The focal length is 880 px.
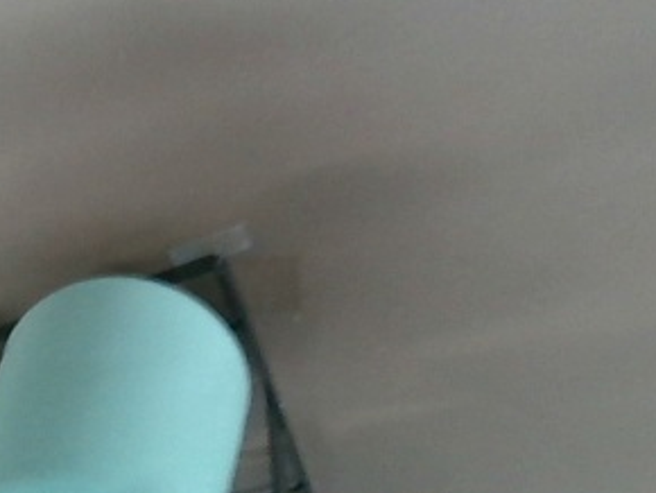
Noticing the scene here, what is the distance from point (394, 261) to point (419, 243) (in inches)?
0.47

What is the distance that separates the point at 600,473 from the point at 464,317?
0.097 m

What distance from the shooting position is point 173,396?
0.705 feet

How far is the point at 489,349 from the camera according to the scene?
0.368 m

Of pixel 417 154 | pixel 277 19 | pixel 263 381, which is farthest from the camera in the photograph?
pixel 263 381

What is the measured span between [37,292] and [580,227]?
21.3cm

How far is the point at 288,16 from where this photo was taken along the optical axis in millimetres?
311

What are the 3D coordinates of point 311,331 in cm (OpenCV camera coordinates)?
(-0.8, 3.4, 35.5)

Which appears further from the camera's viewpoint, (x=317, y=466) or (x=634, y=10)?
(x=317, y=466)

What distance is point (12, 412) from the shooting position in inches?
8.08

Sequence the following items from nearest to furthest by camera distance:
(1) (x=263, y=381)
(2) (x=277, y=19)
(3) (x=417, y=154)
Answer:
(2) (x=277, y=19) → (3) (x=417, y=154) → (1) (x=263, y=381)

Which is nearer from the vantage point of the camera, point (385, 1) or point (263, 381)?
point (385, 1)

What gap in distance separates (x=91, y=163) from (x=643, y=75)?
0.206 meters

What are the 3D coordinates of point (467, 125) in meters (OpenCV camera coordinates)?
(0.050, -0.045, 0.334)

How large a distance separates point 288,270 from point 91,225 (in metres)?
0.078

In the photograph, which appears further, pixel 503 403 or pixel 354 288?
pixel 503 403

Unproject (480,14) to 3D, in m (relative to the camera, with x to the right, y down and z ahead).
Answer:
(0.054, -0.083, 0.320)

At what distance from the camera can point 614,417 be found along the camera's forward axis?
386mm

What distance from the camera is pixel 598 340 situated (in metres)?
0.372

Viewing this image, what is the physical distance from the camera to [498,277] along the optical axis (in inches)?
14.05

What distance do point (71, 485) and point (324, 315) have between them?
178 mm

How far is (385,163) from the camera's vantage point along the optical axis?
0.335 meters

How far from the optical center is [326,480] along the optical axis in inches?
14.98
